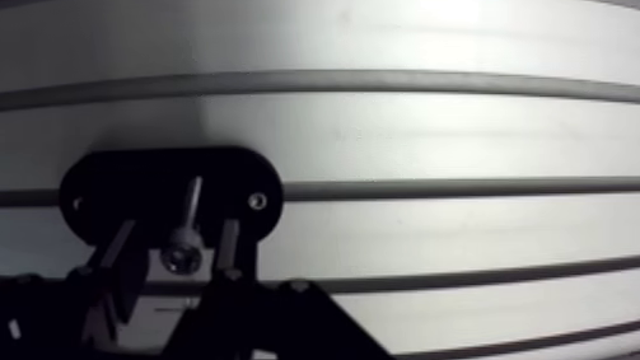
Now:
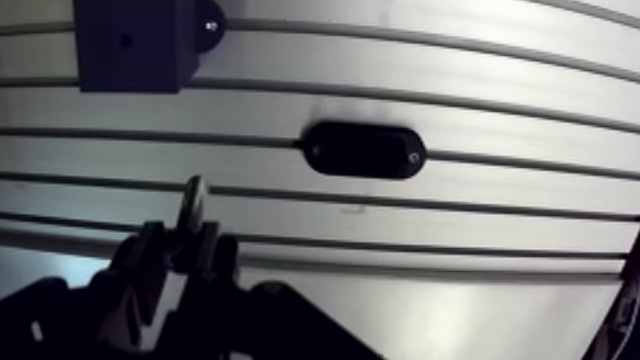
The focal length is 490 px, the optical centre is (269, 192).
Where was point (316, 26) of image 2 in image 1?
out of view
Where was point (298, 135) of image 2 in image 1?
[57, 182]
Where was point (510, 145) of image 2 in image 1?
[458, 157]
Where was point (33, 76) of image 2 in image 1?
out of view
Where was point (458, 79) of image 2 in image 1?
[327, 36]
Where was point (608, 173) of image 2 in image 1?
out of view
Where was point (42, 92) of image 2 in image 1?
out of view
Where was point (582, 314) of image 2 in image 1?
out of view
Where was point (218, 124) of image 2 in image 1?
out of view
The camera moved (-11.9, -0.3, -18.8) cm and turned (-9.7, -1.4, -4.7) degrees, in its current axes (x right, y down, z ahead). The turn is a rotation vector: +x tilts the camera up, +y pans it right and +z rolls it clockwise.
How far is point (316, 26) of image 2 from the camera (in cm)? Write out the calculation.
Same point in image 1: out of view, so can't triangulate
Estimated depth ≈ 36.8 cm
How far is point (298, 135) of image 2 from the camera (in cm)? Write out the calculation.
Same point in image 1: (57, 182)
Lens distortion: too large to triangulate
Estimated depth ≈ 40.9 cm
